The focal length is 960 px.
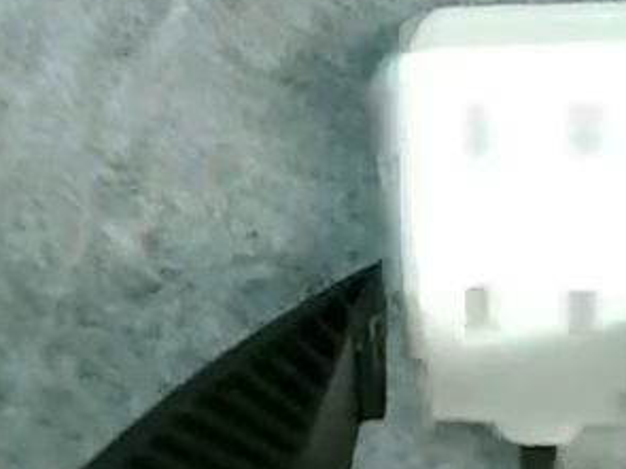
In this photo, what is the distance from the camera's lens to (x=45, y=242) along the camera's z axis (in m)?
0.139

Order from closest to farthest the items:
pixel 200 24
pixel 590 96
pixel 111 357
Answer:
pixel 590 96 → pixel 200 24 → pixel 111 357

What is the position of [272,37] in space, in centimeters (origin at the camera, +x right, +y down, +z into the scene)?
(-0.5, -2.5, 12.0)

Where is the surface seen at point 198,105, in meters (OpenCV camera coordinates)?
(-0.015, -0.017, 0.126)

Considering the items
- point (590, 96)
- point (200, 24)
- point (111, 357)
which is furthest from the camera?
point (111, 357)

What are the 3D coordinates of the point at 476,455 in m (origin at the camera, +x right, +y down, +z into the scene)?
(0.024, 0.033, 0.143)

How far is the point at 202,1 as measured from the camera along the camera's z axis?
119mm

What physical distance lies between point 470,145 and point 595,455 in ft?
0.198

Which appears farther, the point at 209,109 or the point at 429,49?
the point at 209,109

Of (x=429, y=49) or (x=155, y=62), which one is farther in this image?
(x=155, y=62)

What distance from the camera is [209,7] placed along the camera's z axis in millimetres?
120

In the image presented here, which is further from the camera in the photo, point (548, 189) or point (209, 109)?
point (209, 109)

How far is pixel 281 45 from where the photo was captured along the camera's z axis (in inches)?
4.73

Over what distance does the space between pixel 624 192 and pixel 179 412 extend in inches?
2.08

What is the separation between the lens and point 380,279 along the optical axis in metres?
0.130

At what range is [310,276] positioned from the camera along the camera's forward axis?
0.441ft

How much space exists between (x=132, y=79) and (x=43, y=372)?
49 millimetres

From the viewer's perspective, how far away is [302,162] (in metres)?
0.127

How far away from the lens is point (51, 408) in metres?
0.152

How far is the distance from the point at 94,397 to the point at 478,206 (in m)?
0.072

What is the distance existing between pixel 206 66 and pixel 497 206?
42 mm

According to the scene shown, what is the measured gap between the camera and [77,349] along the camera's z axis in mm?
147

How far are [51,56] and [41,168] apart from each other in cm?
1.6
